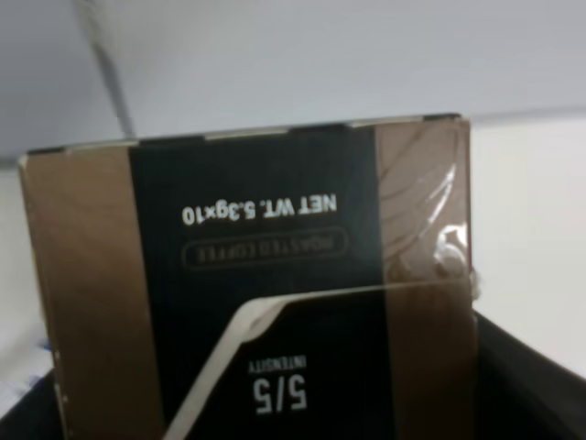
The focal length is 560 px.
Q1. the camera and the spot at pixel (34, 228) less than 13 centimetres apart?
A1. Yep

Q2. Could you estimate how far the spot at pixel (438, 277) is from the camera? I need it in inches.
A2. 3.4 inches

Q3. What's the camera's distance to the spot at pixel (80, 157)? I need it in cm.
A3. 7.8 centimetres

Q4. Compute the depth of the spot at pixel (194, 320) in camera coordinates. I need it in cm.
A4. 8.4 centimetres

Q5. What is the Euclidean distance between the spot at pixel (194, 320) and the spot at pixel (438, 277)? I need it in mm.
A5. 38 millimetres

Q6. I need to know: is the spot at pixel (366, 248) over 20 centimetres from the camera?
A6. Nope

